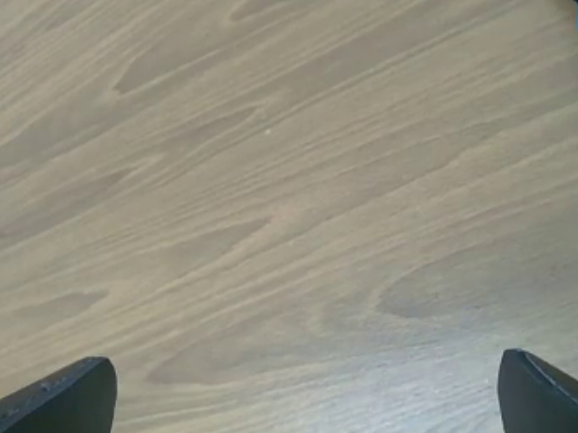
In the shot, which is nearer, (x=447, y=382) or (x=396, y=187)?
(x=447, y=382)

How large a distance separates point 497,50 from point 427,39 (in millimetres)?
40

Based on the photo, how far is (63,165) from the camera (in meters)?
0.509

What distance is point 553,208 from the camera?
0.282m

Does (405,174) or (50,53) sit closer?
(405,174)

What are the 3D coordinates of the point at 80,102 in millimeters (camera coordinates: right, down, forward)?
(-154, -83, 517)

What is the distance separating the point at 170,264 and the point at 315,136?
0.119 metres

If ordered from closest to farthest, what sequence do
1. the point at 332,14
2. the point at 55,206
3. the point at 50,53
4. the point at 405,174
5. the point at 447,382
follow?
the point at 447,382 < the point at 405,174 < the point at 332,14 < the point at 55,206 < the point at 50,53

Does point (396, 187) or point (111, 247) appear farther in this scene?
point (111, 247)

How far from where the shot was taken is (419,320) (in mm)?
304

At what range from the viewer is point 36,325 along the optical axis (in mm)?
477

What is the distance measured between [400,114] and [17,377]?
0.324 meters

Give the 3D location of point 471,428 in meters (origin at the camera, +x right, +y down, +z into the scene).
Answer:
(0.078, 0.090, 0.275)

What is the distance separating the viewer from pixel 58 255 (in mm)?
483

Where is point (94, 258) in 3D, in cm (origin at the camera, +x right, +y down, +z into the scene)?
(-13.0, 2.9, 45.8)

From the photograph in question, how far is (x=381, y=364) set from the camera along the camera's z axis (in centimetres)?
30.9

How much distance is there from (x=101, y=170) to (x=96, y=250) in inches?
2.30

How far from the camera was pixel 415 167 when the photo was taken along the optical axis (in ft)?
1.078

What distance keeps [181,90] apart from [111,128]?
0.067 meters

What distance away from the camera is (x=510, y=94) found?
30.9cm

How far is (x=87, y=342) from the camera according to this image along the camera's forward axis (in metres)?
0.439

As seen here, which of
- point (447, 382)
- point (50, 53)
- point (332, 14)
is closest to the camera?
point (447, 382)

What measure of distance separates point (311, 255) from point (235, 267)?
0.052 m
